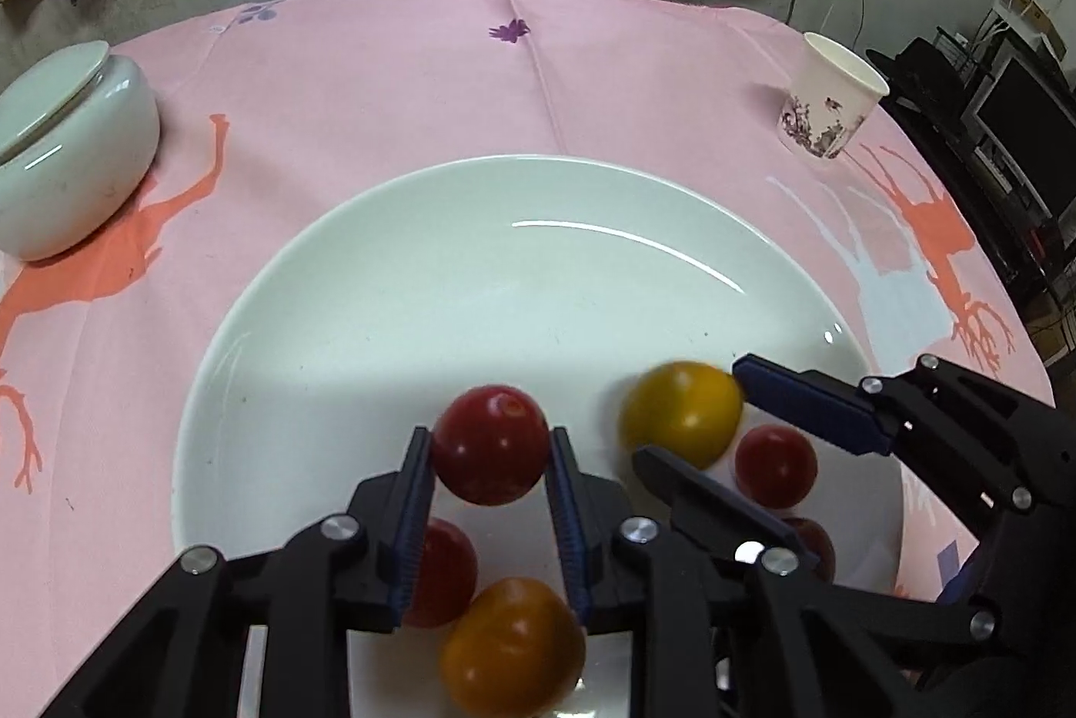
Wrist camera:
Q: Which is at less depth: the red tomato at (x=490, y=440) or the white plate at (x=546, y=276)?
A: the red tomato
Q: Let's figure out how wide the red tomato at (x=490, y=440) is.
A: 2.7 cm
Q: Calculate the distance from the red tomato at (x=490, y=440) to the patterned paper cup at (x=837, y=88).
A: 31.0 cm
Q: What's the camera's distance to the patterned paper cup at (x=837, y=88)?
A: 21.9 cm
